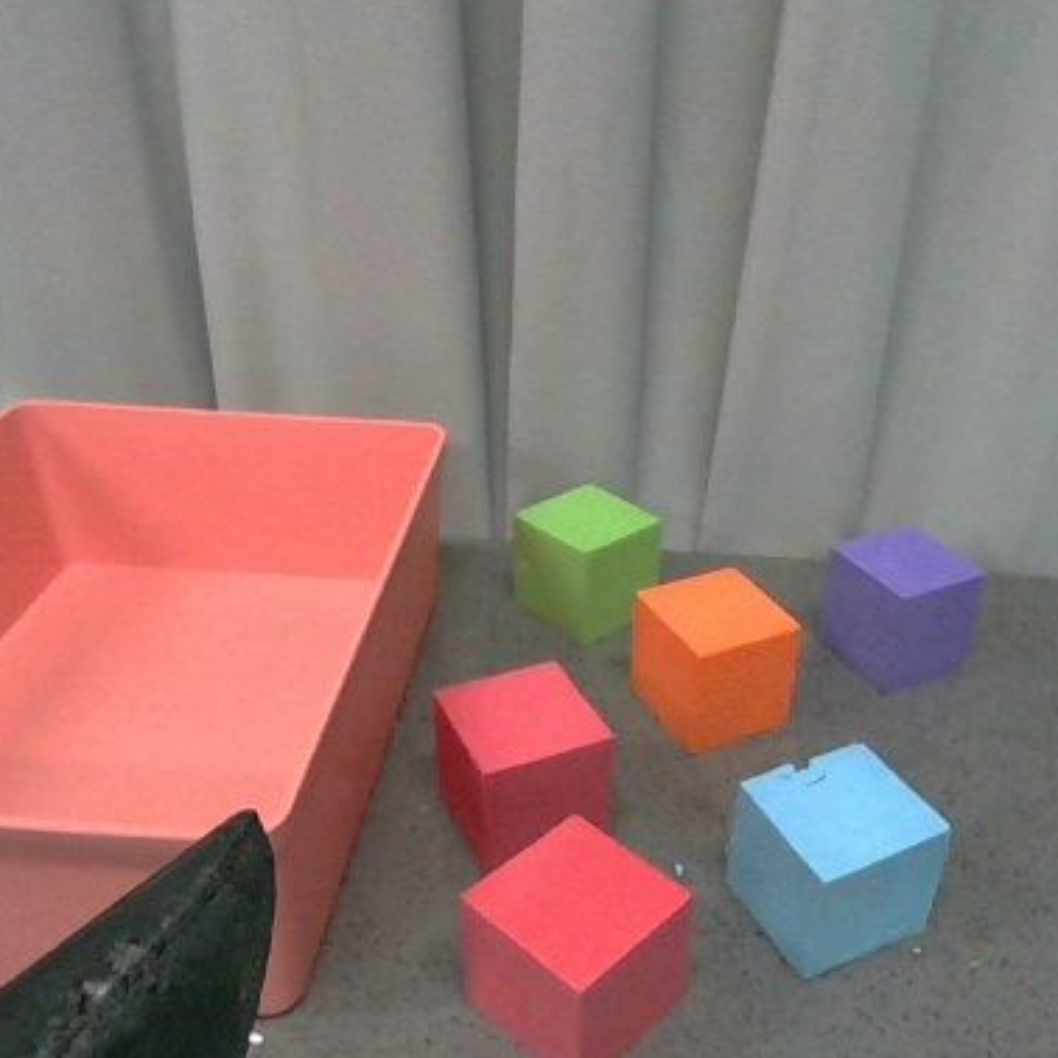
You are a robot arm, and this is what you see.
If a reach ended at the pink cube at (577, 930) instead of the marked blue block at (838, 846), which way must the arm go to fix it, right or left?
right
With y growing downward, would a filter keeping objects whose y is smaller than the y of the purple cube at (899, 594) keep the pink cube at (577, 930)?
no
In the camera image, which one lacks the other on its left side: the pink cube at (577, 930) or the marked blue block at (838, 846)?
the pink cube
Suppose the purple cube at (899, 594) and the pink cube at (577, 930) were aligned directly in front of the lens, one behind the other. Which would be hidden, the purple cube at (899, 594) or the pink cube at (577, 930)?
the purple cube
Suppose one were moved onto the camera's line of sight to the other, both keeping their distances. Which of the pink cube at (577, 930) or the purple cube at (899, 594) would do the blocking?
the pink cube
